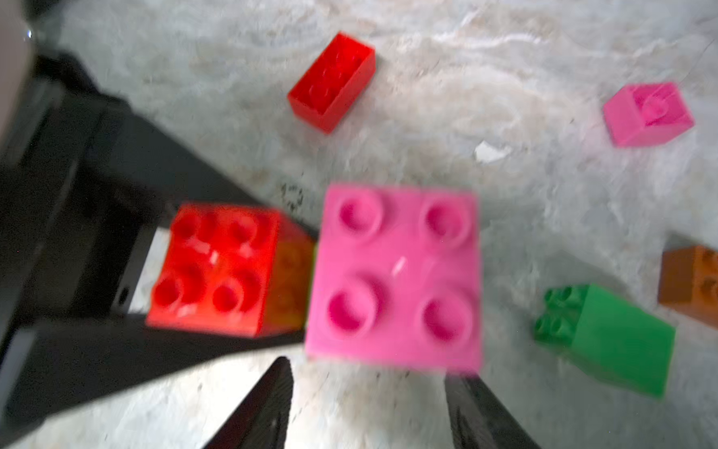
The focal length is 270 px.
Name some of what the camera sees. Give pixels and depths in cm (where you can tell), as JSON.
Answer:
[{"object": "red brick", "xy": [215, 271], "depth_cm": 7.5}, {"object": "pink brick", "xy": [395, 277]}]

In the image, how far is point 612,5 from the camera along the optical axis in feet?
0.75

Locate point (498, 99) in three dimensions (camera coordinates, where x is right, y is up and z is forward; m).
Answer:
(0.107, 0.089, 0.204)

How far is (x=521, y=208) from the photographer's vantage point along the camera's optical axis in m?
0.18

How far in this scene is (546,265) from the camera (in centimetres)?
16.6

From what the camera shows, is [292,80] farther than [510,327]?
Yes

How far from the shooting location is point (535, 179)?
0.18 m

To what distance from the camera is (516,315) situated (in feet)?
0.52

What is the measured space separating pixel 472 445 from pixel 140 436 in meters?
0.17

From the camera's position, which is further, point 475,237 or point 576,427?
point 576,427

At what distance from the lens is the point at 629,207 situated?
0.575ft

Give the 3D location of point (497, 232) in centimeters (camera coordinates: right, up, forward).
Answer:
(8.9, -0.5, 17.3)

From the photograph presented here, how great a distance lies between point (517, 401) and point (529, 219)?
9.9cm

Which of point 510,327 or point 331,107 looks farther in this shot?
point 331,107

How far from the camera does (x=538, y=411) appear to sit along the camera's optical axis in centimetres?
14.4

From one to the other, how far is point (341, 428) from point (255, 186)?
0.14 metres

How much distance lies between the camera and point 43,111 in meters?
0.07

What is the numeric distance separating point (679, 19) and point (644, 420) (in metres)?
0.30
